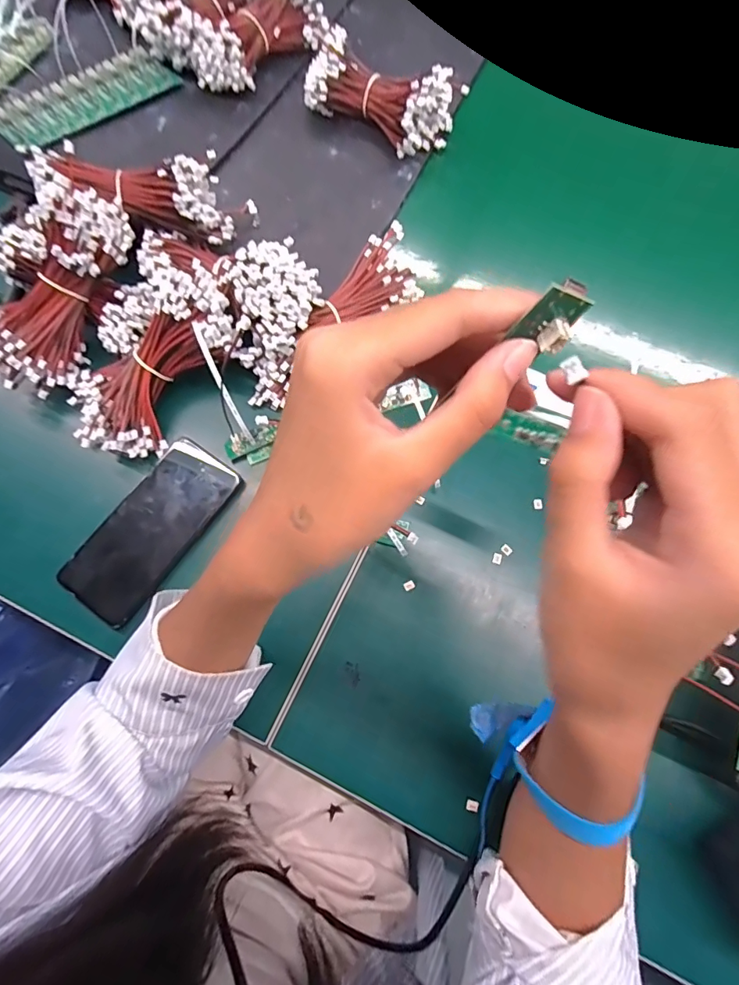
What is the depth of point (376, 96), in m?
0.48
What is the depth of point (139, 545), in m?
0.39
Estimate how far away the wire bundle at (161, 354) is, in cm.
39.8
